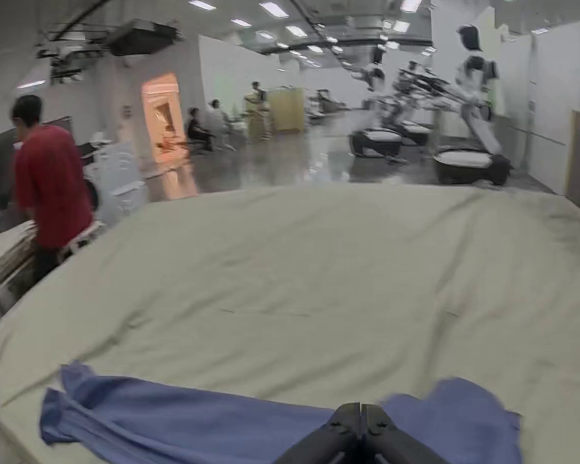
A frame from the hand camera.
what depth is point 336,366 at 345 millimetres, roughly.
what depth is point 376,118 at 3841 millimetres, roughly.
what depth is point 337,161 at 4109 millimetres, roughly.
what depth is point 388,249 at 606 millimetres, roughly.
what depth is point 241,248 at 727 millimetres, roughly.
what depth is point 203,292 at 567 millimetres, roughly.
